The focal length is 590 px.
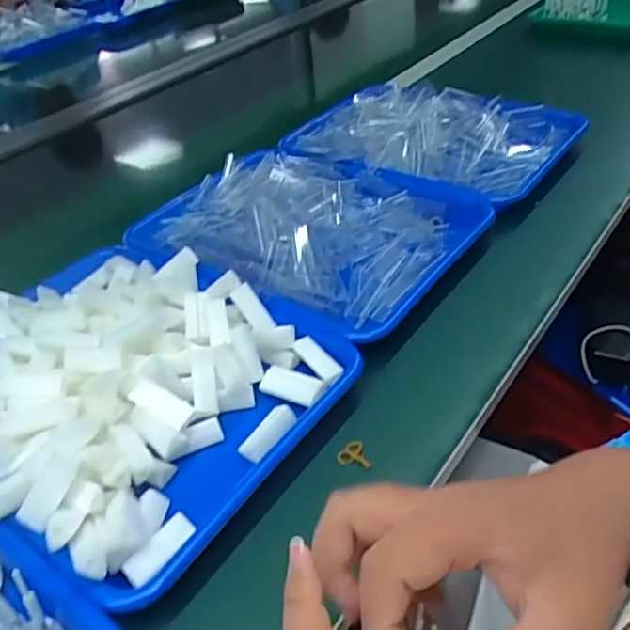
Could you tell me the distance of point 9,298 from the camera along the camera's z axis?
51.8 cm

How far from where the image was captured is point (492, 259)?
0.591m

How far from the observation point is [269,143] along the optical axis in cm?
216.2

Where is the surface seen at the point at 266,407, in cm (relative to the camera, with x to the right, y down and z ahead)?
(-3.7, 7.1, 44.9)

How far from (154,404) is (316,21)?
3.983 ft

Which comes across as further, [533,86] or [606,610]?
[533,86]

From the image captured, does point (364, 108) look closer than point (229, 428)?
No

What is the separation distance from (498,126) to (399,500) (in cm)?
57.0

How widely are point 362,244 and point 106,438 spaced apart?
302 millimetres

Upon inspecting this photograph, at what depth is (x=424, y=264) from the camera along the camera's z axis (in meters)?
0.551

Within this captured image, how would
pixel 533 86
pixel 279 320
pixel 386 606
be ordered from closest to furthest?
pixel 386 606 → pixel 279 320 → pixel 533 86

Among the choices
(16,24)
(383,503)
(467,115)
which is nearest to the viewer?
(383,503)

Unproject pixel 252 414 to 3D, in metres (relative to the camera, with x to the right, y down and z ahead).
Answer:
(-0.047, 0.075, 0.447)

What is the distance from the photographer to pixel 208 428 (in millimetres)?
432

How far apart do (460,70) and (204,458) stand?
845mm

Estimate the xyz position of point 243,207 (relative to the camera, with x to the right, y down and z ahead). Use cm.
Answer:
(-7.5, -11.3, 61.8)

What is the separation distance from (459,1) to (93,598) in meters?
2.356

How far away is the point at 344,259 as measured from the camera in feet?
1.847

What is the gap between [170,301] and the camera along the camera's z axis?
514 mm

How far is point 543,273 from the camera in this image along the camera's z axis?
684 mm

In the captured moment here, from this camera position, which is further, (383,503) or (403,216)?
(403,216)

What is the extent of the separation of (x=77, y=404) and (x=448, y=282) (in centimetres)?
32.6

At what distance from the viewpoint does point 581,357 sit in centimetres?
76.1
